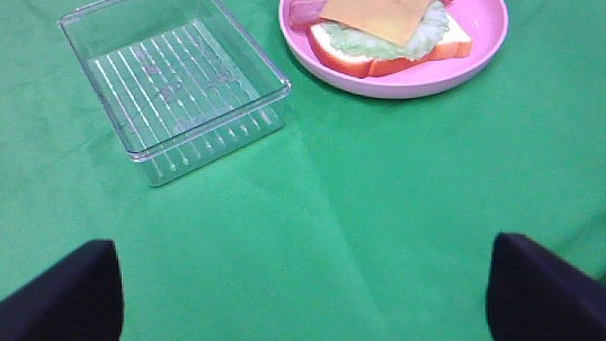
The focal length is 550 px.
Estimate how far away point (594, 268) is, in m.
0.390
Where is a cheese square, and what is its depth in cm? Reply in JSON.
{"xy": [374, 2], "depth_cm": 52.1}
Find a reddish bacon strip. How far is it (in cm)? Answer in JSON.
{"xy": [306, 5], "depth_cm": 53.3}
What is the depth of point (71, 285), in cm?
9.6
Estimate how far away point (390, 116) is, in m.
0.474
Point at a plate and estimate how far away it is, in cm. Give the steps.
Location: (479, 8)
Edges: (279, 20), (507, 20)
Span in pixels = 507 − 279 = 228 px
Actual span ≈ 20.8 cm
Depth = focal length × actual span / span in pixels = 550 × 20.8 / 228 = 50.2 cm
